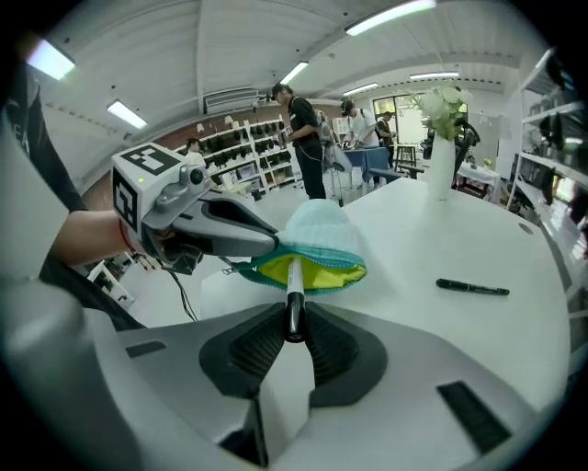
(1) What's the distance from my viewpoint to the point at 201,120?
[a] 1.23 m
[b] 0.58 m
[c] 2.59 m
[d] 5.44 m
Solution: [c] 2.59 m
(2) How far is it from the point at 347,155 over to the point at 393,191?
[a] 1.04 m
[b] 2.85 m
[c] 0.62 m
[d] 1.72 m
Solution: [d] 1.72 m
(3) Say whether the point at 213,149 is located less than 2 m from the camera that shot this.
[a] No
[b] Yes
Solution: [a] No
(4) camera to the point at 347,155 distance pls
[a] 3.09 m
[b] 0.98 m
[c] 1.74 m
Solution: [c] 1.74 m
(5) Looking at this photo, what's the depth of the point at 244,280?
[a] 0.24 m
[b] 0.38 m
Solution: [a] 0.24 m
